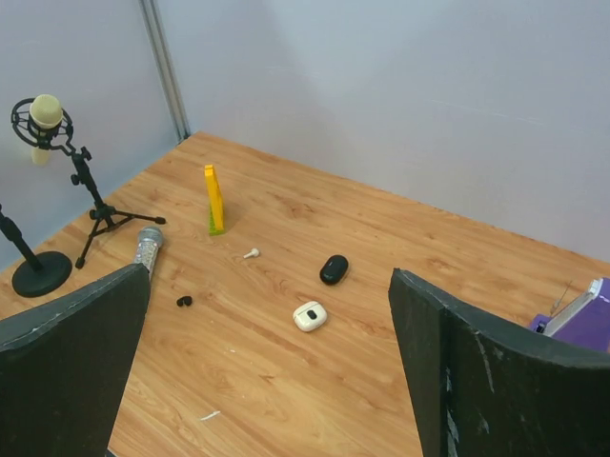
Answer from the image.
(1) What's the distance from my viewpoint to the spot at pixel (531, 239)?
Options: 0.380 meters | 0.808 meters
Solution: 0.808 meters
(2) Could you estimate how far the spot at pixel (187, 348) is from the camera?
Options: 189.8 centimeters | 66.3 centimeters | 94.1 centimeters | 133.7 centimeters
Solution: 66.3 centimeters
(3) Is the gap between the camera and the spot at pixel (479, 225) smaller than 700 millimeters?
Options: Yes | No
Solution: No
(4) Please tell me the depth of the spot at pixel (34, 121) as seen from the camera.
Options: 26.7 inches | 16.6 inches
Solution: 26.7 inches
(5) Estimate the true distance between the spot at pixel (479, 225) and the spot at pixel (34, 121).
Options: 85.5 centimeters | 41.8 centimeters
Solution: 85.5 centimeters
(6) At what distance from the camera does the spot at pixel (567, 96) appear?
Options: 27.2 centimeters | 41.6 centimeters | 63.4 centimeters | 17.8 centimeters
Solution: 63.4 centimeters
